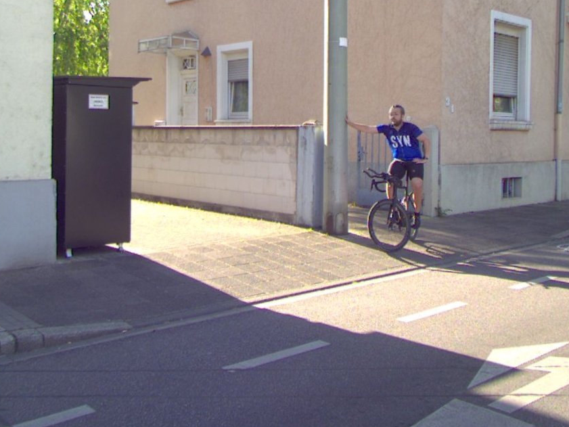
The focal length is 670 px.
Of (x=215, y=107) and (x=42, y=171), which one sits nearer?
(x=42, y=171)

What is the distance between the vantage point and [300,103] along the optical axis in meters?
14.8

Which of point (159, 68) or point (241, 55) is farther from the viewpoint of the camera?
point (159, 68)

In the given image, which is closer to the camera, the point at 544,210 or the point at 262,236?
the point at 262,236

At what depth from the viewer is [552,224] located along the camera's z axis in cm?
1193

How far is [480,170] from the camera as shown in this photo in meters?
13.2

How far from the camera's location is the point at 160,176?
42.0ft

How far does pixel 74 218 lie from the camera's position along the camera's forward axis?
730 cm

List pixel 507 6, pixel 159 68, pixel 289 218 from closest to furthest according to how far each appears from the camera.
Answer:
pixel 289 218
pixel 507 6
pixel 159 68

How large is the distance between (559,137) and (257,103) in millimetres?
6841

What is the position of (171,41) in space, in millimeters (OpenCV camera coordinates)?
(-2846, -4125, 16356)

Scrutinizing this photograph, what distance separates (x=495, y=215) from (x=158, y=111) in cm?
987

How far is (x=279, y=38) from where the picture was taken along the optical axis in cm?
1498

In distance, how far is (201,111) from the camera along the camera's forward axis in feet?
56.3

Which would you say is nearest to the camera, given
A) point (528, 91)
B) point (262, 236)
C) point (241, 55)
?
point (262, 236)

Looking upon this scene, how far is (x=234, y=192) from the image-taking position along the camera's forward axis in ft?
36.9

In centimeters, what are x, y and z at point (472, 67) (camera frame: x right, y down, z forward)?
(354, -267, 1291)

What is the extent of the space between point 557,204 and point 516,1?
408 centimetres

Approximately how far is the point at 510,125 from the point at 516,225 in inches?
125

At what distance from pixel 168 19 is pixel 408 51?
7876 mm

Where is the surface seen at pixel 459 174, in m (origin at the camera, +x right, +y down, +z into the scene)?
(3.18, -0.70, 12.70)

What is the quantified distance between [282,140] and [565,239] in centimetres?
454

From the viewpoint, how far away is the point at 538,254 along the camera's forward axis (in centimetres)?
932
